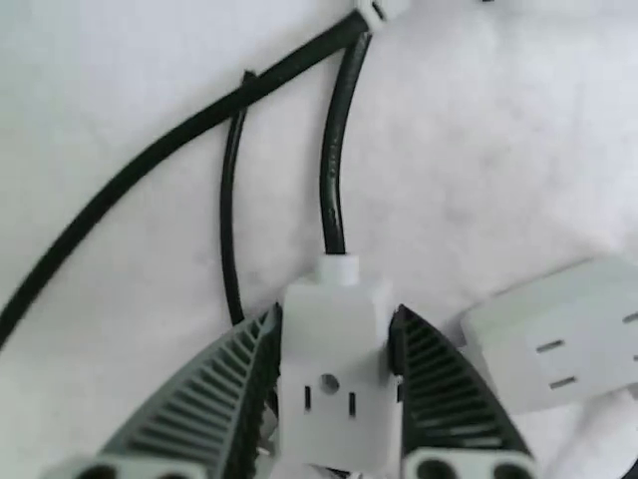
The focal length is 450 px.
Which of the spot at <631, 152> and the spot at <424, 342> is at the greater distance from the camera?
spot at <631, 152>

What's the z-distance of the spot at <214, 274> from the camera (centimetres)?
15.7

dist the spot at <214, 274> to the loose socket block seen at <558, 334> (centimetres)?
10.7

If you stretched a string from the spot at <424, 342> straight to the held socket block seen at <334, 400>, how long would it be (centimetres)?
3.2

How far does the camera sit from the loose socket block seen at <558, 334> (centimetres)?
12.6

How much distance separates the camera from the held socket block seen at <334, 400> (centimetres)?
12.3

Quick check: how far is the spot at <364, 248> from the spot at <542, 353> (centimetres)?
5.8

